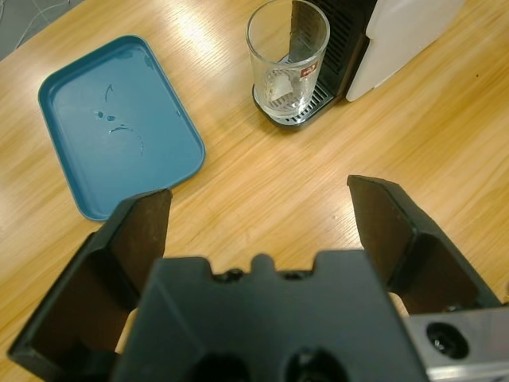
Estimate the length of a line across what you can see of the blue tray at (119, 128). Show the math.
Real size ≈ 17.1 cm
Edges: (58, 158), (176, 96)
Apparent size = √((176 - 58)² + (158 - 96)²) = 133 px
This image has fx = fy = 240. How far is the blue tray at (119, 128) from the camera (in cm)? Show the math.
Depth = focal length × real size / apparent size = 240 × 17.1 / 133 = 30.9 cm
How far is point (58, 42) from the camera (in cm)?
34.9
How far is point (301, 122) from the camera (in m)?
0.278
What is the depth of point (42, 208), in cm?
29.7
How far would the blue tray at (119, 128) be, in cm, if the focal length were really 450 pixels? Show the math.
Depth = focal length × real size / apparent size = 450 × 17.1 / 133 = 57.9 cm
